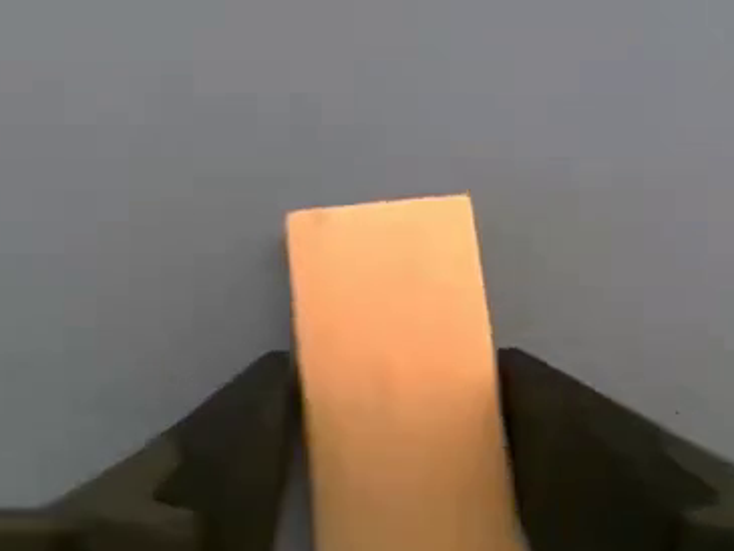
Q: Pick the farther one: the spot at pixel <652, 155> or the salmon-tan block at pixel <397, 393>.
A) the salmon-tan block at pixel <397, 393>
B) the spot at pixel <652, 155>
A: B) the spot at pixel <652, 155>
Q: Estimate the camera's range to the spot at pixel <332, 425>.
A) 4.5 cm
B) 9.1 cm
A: B) 9.1 cm
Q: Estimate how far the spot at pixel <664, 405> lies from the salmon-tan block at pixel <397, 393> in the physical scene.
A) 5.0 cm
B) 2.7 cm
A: A) 5.0 cm
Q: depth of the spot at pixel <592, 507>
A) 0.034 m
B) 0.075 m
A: B) 0.075 m
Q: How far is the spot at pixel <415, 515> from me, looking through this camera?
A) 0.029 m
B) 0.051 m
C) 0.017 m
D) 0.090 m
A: D) 0.090 m
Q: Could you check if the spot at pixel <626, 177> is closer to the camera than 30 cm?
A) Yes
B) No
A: A) Yes
